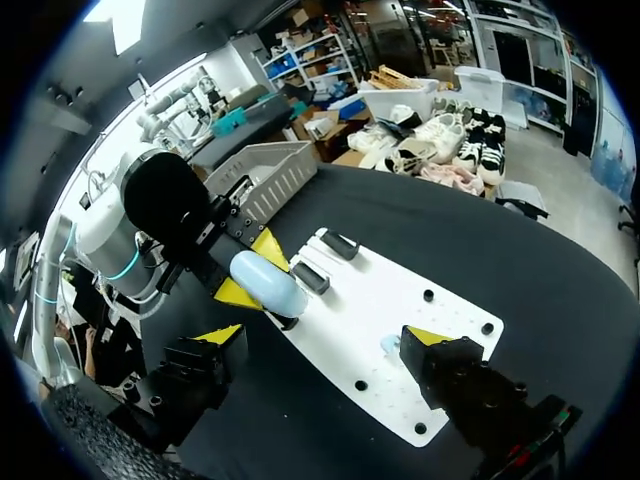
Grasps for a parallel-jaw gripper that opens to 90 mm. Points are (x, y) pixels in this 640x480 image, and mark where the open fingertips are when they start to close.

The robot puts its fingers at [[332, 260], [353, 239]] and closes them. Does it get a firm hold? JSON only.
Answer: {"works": true}

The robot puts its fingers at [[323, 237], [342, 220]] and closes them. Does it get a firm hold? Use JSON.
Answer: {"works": false, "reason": "slips"}

